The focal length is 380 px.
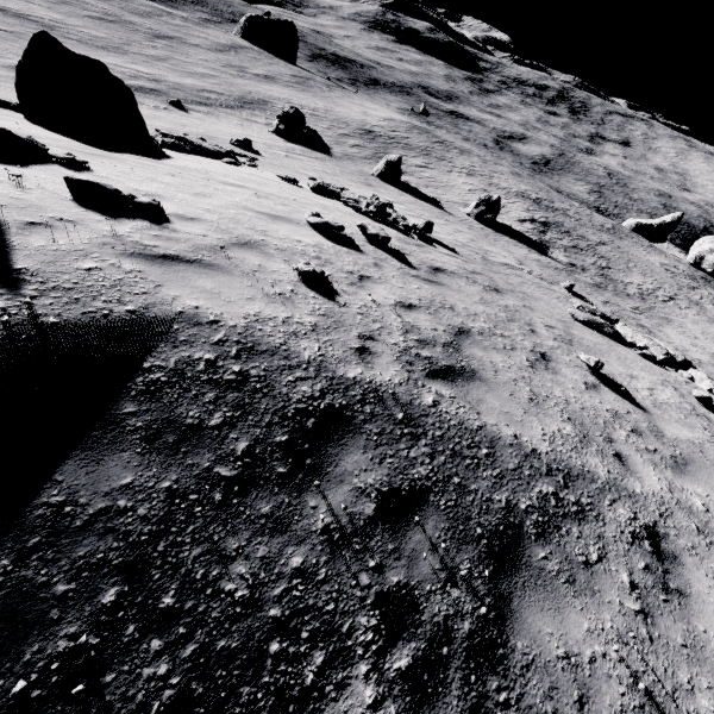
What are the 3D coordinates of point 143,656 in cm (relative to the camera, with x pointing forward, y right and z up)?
(237, -131, -184)

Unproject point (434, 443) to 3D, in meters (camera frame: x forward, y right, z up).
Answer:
(4.26, 0.87, -0.96)

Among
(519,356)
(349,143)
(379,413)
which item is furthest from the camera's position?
(349,143)

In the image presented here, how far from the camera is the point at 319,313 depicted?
5.33 meters

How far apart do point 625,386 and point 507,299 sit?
3826 millimetres

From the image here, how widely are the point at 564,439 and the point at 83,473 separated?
5.50 metres

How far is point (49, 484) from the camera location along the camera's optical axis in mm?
2741

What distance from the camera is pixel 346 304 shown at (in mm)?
5977

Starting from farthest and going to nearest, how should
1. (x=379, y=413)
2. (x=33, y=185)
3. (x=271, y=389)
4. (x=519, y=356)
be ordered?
(x=519, y=356) > (x=33, y=185) > (x=379, y=413) > (x=271, y=389)

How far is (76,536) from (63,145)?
956 centimetres

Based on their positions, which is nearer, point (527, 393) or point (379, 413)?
point (379, 413)

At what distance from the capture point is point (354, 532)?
331 cm

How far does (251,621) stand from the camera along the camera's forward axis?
2.67 m

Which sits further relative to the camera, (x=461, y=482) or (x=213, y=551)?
(x=461, y=482)

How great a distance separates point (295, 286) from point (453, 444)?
3254 mm

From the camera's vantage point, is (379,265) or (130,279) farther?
(379,265)

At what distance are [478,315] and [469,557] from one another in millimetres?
5782

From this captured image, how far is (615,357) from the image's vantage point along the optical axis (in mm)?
10059

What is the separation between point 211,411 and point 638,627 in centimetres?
450

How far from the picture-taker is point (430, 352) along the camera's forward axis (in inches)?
227

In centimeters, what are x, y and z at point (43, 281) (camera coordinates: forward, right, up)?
(371, -303, 74)

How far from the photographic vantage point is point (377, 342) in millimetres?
5354

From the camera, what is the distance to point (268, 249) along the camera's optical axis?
6.71 metres
